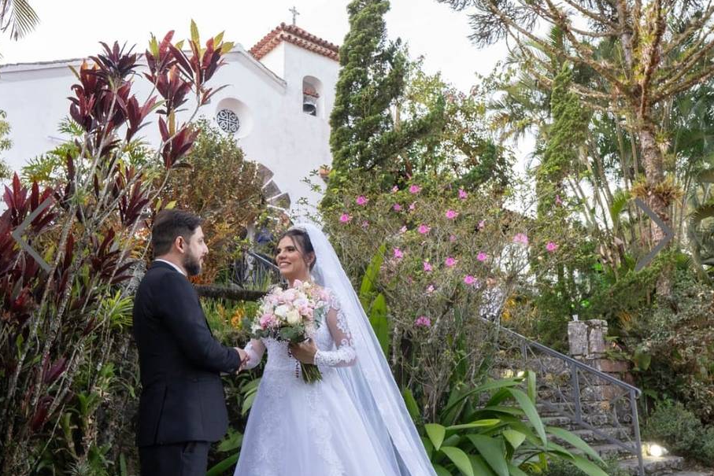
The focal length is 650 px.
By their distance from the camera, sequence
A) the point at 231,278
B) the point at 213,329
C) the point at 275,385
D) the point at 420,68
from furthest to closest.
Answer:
the point at 420,68 → the point at 231,278 → the point at 213,329 → the point at 275,385

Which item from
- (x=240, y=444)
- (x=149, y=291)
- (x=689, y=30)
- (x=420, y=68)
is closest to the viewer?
(x=149, y=291)

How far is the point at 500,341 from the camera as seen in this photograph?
23.1ft

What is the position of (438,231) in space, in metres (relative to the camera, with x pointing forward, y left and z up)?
(6.51, -0.82, 0.06)

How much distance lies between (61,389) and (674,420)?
370 inches

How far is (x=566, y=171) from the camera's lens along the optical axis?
14.1m

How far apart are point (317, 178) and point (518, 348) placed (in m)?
7.56

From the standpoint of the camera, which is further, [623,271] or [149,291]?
[623,271]

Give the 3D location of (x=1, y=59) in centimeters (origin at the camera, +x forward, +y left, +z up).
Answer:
(688, 381, 192)

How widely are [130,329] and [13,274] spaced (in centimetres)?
129

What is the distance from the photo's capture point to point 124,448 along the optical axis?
4316mm

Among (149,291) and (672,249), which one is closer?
(149,291)

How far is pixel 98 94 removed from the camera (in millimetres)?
3416

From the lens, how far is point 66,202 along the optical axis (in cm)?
340

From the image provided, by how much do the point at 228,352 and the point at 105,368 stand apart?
1058 mm

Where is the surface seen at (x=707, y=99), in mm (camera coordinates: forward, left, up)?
(17248, -9278, 3672)

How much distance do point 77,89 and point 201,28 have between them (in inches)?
36.4

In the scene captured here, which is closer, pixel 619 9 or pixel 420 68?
pixel 619 9

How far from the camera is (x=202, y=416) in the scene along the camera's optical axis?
2.97 m

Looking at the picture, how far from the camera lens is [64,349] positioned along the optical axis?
3479mm

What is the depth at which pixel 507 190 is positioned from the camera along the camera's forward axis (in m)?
7.36

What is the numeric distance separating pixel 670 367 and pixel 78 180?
10.7 metres

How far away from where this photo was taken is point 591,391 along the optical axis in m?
10.1
